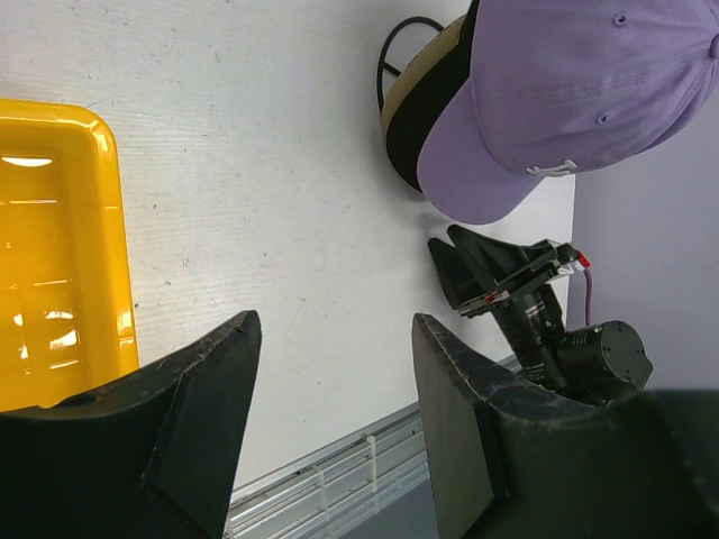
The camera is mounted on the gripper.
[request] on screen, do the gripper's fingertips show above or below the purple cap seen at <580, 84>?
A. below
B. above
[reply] A. below
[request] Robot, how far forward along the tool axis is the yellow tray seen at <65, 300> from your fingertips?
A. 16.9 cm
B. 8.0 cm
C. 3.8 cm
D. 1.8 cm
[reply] B. 8.0 cm
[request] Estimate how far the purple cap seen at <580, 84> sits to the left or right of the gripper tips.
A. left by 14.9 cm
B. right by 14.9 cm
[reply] B. right by 14.9 cm
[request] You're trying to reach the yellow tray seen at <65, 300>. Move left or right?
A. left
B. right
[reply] A. left
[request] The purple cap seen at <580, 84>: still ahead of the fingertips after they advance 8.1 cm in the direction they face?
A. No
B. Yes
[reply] B. Yes
